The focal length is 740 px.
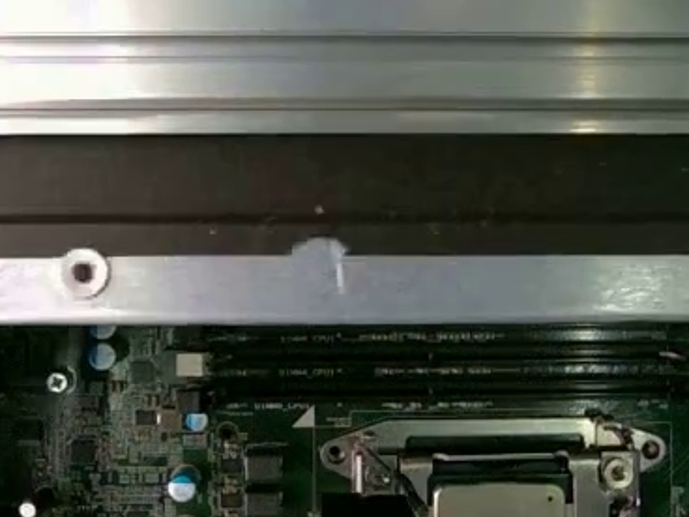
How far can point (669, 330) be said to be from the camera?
0.739 feet

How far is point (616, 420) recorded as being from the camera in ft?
0.74

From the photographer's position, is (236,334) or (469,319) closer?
(469,319)

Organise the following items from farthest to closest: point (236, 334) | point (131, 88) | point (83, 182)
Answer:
1. point (131, 88)
2. point (236, 334)
3. point (83, 182)

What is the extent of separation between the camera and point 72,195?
70 millimetres

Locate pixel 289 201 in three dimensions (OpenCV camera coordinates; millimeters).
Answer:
(-5, -6, 71)

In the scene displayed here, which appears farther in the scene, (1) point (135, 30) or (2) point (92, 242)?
(1) point (135, 30)

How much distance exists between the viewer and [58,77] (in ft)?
0.79

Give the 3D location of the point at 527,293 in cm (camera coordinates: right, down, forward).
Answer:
(1.8, 0.3, 7.4)

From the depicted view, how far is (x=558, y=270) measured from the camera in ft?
0.24

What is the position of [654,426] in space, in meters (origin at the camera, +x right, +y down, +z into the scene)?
(0.093, 0.050, 0.230)

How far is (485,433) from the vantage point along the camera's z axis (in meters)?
0.22

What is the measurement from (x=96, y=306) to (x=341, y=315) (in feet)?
0.08

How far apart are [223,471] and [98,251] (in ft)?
0.54

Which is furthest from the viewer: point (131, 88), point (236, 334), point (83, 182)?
point (131, 88)

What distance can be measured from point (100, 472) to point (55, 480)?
1.3 centimetres

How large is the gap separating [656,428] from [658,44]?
127 mm

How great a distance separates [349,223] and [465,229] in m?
0.01

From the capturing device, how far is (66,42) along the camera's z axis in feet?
0.80

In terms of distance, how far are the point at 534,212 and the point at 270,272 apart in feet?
0.09

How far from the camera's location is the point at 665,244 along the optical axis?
7.5 cm

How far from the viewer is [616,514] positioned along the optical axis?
0.732 ft

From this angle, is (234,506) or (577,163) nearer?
(577,163)
